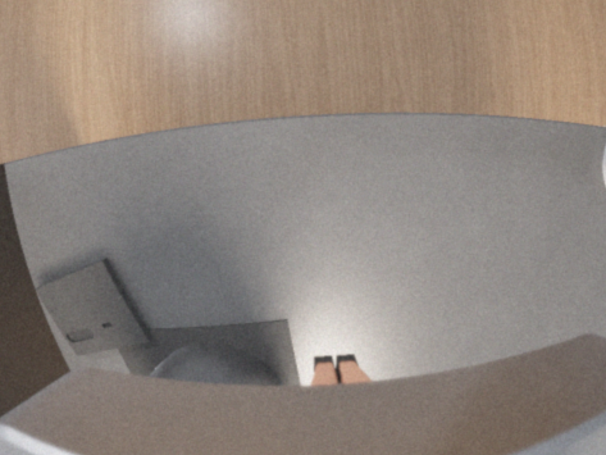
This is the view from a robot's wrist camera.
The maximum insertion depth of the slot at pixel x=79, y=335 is 5 mm.
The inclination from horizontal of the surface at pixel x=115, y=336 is 0 deg.
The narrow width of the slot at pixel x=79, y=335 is 16 mm.
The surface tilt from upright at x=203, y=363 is 9 deg.
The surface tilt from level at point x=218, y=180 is 0 deg.
